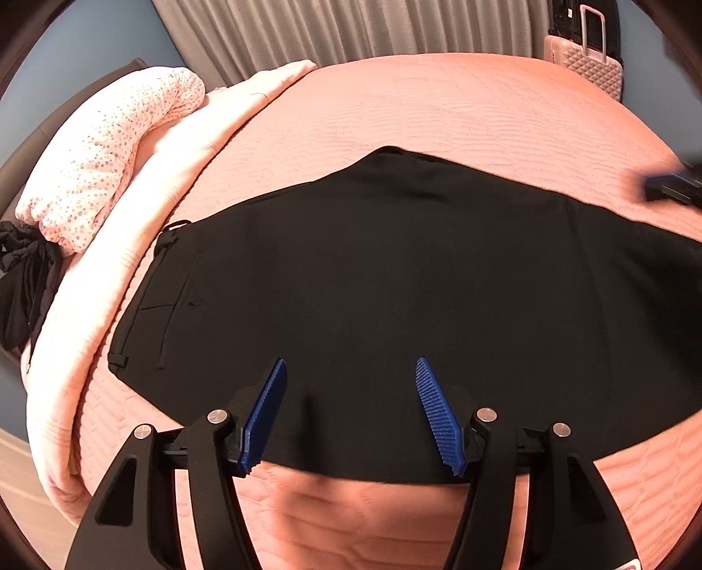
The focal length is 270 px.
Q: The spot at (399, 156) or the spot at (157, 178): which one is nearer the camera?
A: spot at (399, 156)
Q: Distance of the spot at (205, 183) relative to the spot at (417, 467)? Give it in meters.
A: 0.493
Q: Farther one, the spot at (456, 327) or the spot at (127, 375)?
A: spot at (127, 375)
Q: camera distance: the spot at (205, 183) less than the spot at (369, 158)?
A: No
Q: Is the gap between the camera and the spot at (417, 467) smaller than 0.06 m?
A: No
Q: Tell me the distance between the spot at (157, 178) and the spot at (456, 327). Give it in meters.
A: 0.575
